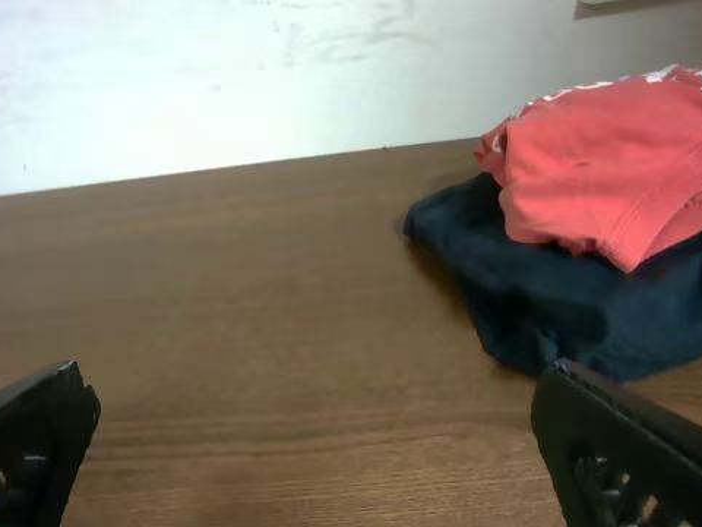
Query: Can you estimate how far point [291, 324] is from point [375, 70]?
A. 661 millimetres
B. 345 millimetres
Result: B. 345 millimetres
Query: What's the 3D distance point [62, 428] to point [111, 488]?
A. 467 millimetres
B. 215 millimetres
C. 1013 millimetres
D. 2197 millimetres
Result: B. 215 millimetres
Query: Which is more close to camera, point [672, 267] or point [291, 324]?
A. point [672, 267]
B. point [291, 324]
Result: A. point [672, 267]
Query: Report the depth value at point [111, 488].
A. 446 millimetres
B. 256 millimetres
Result: B. 256 millimetres
Query: How far away does point [370, 63] sit from the point where this was shot?
A. 891 millimetres
B. 1439 millimetres
C. 552 millimetres
Result: C. 552 millimetres
Query: the depth at point [375, 70]?
A. 558 millimetres
B. 791 millimetres
Result: A. 558 millimetres
